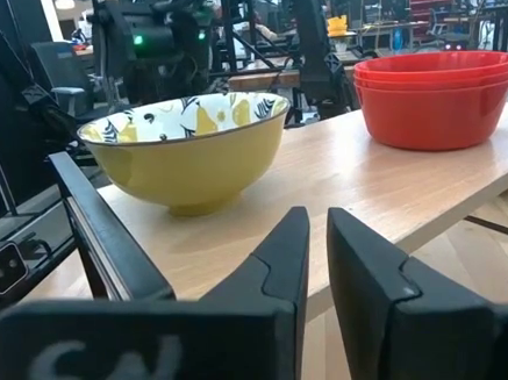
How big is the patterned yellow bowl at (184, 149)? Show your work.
Actual size ≈ 9.0 cm
Edges: (105, 171), (279, 142)
Apparent size = √((279 - 105)² + (171 - 142)²) = 176 px
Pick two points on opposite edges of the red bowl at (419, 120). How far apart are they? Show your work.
Actual size ≈ 9.6 cm
Edges: (364, 119), (500, 114)
Apparent size = √((500 - 364)² + (119 - 114)²) = 136 px
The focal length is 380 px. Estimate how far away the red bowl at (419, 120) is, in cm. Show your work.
Depth = focal length × actual size / apparent size = 380 × 9.6 / 136 = 26.8 cm
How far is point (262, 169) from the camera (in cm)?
20.6
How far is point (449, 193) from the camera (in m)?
0.211
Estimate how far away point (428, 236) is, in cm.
18.4
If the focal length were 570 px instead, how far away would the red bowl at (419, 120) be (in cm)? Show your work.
Depth = focal length × actual size / apparent size = 570 × 9.6 / 136 = 40.2 cm
